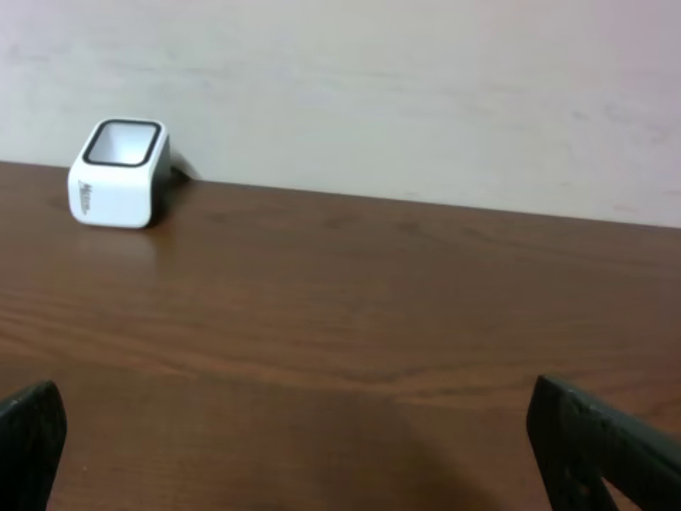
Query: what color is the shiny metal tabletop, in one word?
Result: brown, and it looks like wood rather than metal
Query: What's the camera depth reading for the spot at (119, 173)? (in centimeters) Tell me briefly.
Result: Close to 44.0 centimeters.
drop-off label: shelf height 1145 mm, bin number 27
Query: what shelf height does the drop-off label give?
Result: the label gives a shelf height of 1145 mm.
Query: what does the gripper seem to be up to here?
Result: probably reaching for an object on the table
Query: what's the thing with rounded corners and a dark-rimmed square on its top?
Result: it's a small white boxy gadget or holder, though i can't tell exactly what it's for.
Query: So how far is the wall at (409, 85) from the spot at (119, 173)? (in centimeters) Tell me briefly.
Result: 34.0 centimeters
